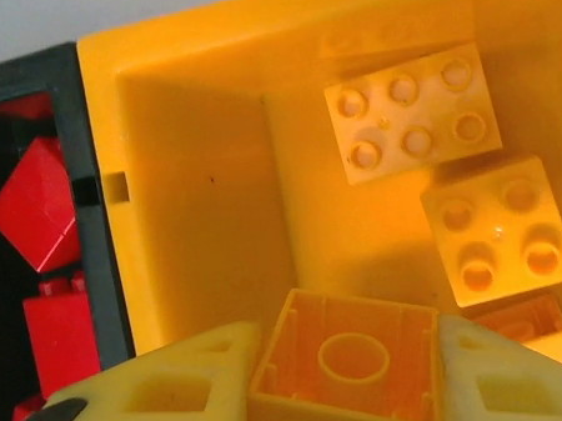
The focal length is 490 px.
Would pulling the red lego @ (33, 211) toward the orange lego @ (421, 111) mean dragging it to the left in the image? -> No.
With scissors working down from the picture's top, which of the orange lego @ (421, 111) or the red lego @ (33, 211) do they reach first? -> The orange lego.
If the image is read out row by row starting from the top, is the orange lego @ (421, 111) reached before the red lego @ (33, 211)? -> Yes.
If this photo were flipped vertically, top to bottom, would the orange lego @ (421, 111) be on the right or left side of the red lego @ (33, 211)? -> Right.
